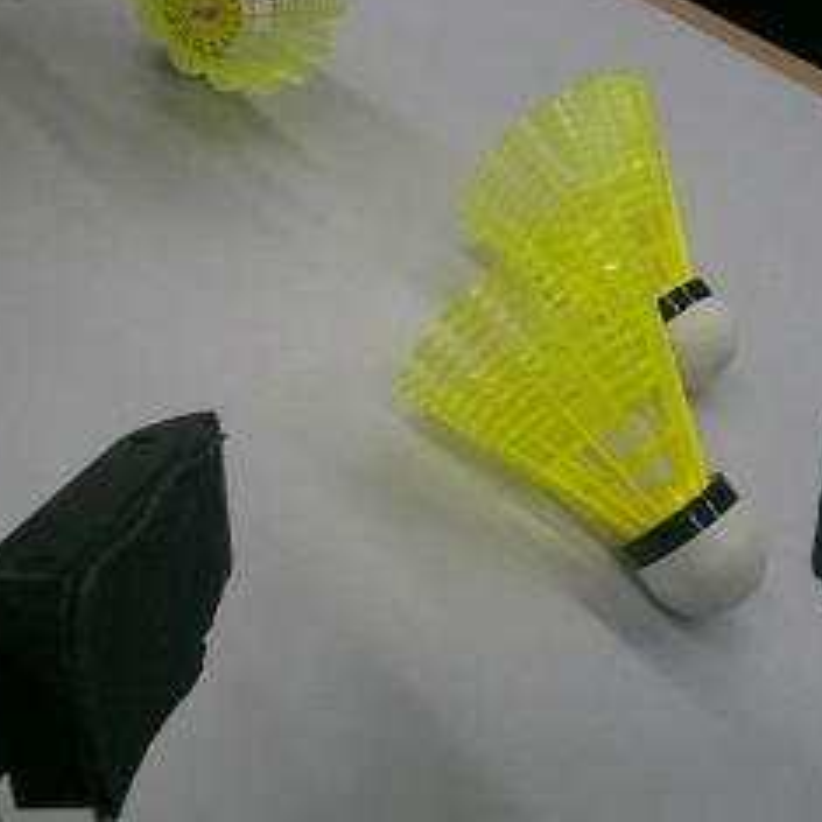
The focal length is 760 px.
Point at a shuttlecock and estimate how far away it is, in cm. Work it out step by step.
Position in the image: (243, 40)
Edges: (155, 38), (330, 38)
Size in pixels = 330 - 155 = 175 px
Real size ≈ 5.4 cm
Depth = focal length · real size / size in pixels = 760 · 5.4 / 175 = 23.5 cm
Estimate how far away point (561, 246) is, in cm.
14.5
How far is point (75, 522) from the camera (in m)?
0.066
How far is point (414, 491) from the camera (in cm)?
17.3
